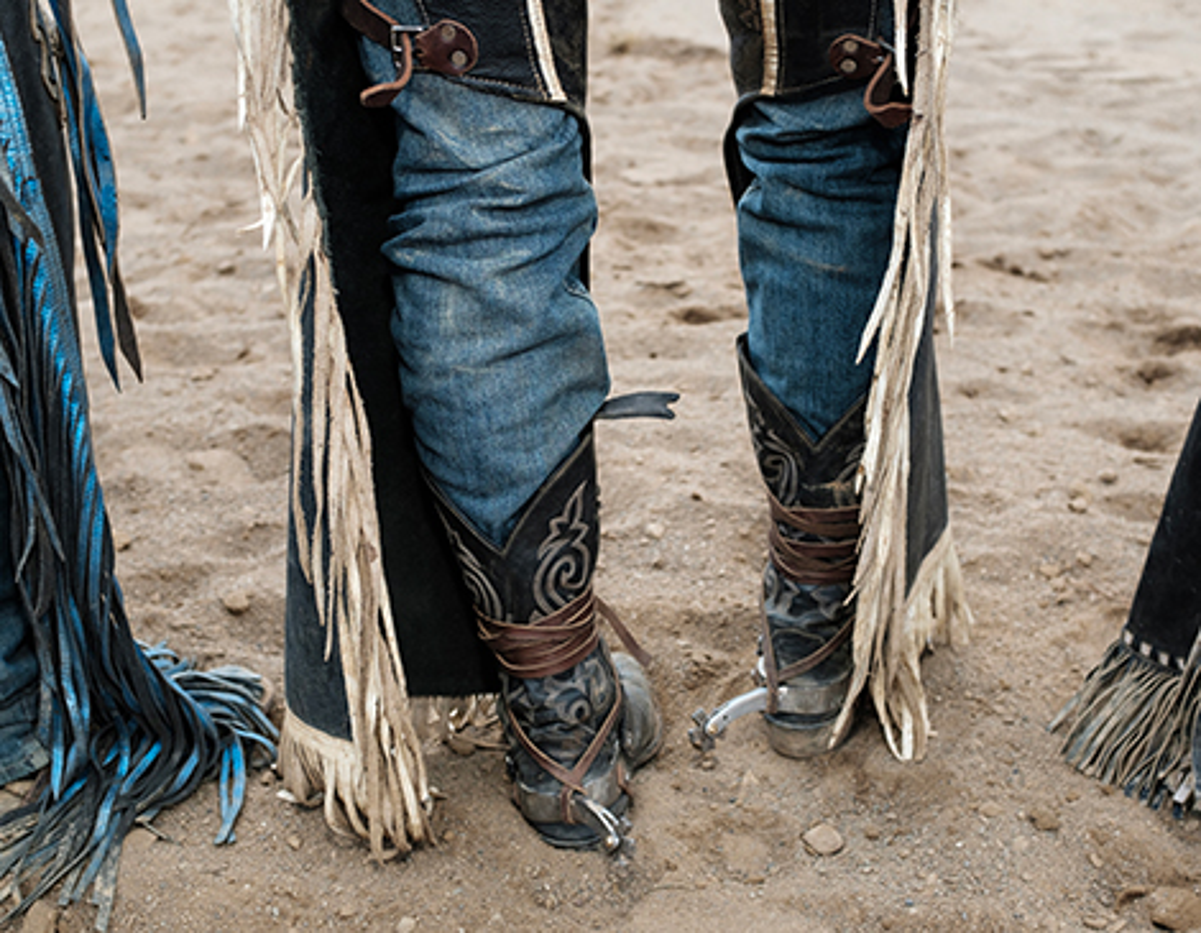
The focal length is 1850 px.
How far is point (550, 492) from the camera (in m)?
1.342
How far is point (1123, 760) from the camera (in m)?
1.407
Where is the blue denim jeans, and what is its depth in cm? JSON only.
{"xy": [535, 297], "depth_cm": 129.0}
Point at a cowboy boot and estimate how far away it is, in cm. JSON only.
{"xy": [806, 563], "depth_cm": 146.6}
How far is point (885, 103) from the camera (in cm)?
130.3
